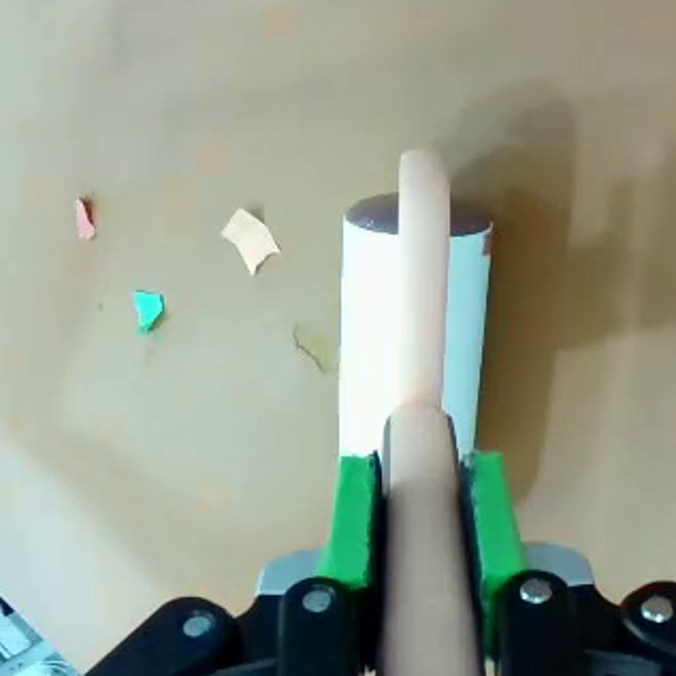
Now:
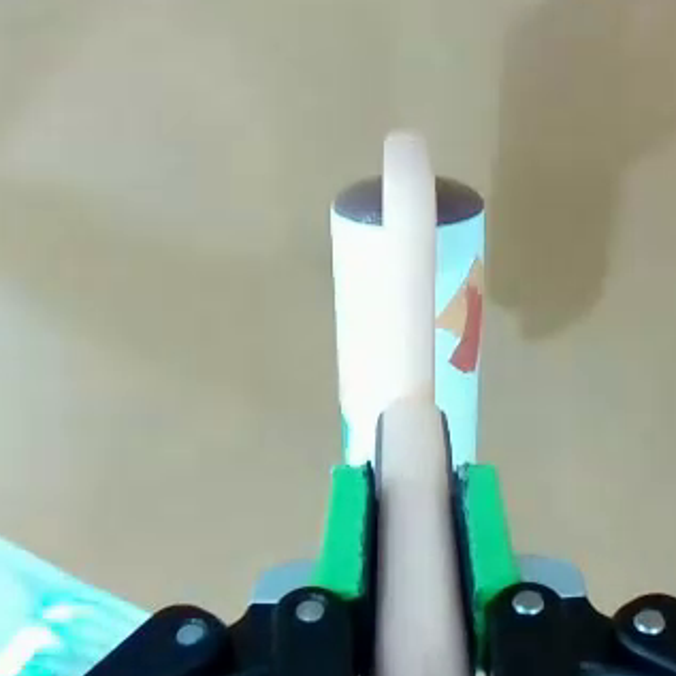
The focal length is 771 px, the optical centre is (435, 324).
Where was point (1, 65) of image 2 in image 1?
[55, 322]
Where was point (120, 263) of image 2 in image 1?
[161, 520]
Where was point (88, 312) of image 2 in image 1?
[146, 555]
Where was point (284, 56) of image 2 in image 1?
[246, 358]
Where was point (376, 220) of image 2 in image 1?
moved
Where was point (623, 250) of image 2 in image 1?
hidden
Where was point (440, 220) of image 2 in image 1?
moved
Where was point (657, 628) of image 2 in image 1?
on the gripper
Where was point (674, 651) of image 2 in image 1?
on the gripper
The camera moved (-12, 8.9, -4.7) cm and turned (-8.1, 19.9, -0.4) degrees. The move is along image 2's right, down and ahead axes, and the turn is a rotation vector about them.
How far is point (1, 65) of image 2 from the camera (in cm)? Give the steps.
Same point in image 1: (55, 322)
Lens distortion: too large to triangulate
Depth ≈ 37.1 cm
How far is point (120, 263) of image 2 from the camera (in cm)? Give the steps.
Same point in image 1: (161, 520)
Lens distortion: too large to triangulate
Depth ≈ 39.3 cm
